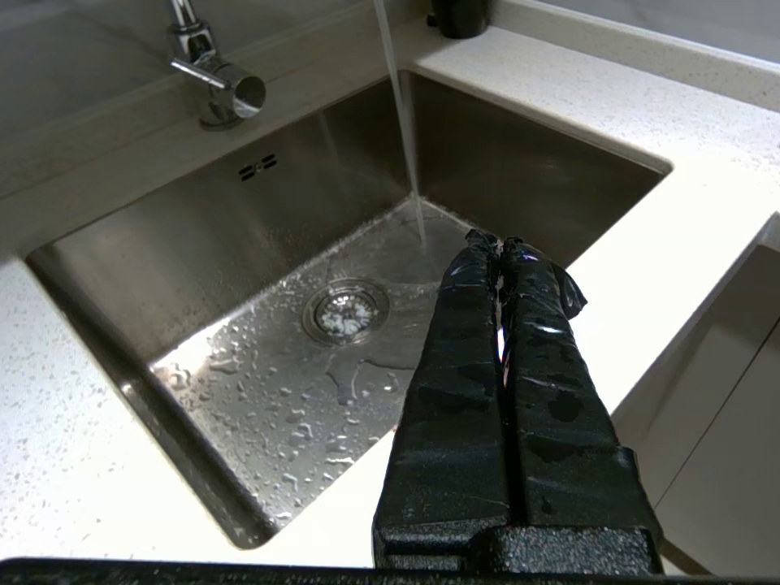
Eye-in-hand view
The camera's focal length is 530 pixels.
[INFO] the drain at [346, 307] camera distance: 70.4 centimeters
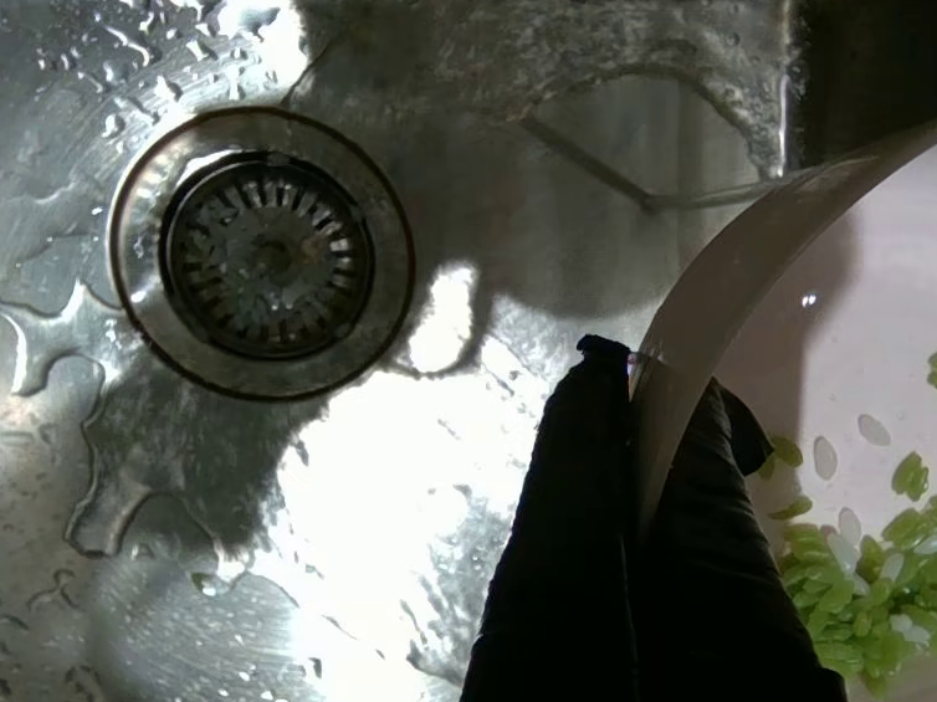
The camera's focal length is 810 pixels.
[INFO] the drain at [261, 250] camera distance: 31.8 centimeters
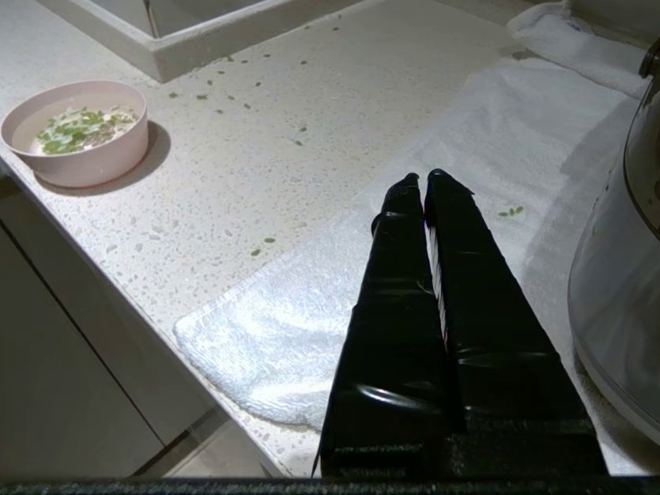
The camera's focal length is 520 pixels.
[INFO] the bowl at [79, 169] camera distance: 43.5 centimeters
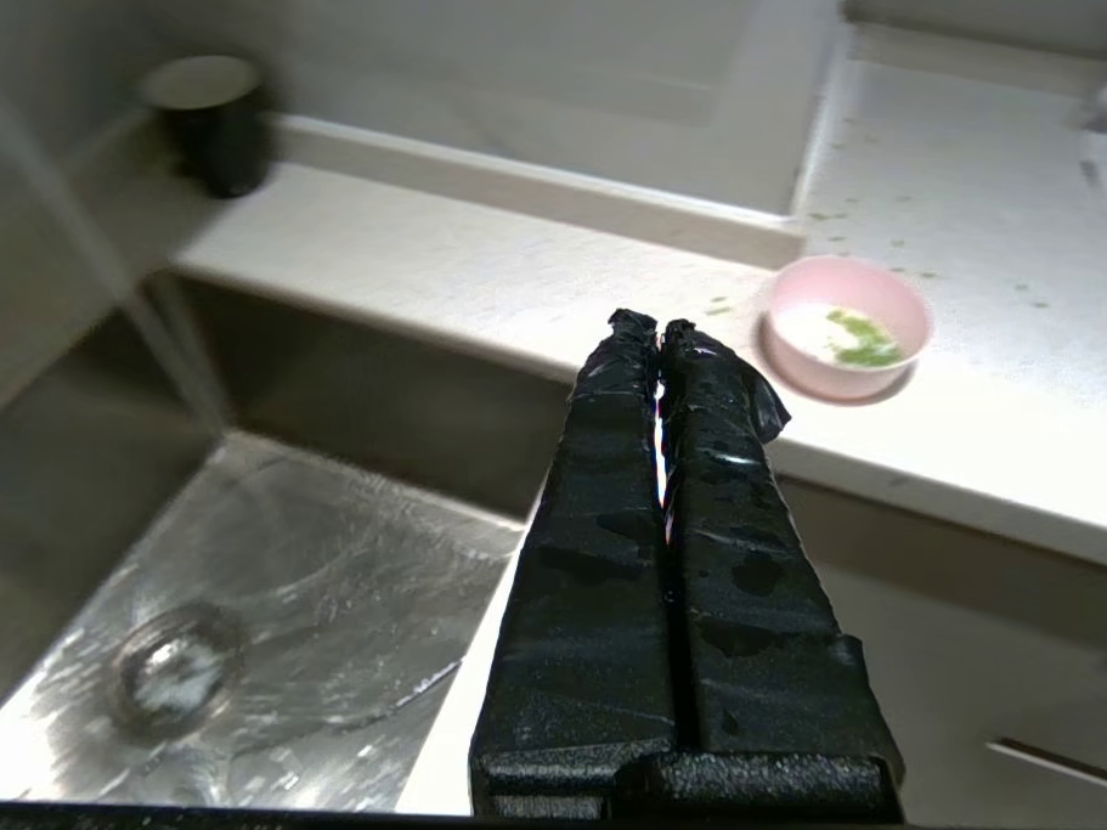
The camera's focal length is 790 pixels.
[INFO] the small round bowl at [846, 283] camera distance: 62.1 centimeters
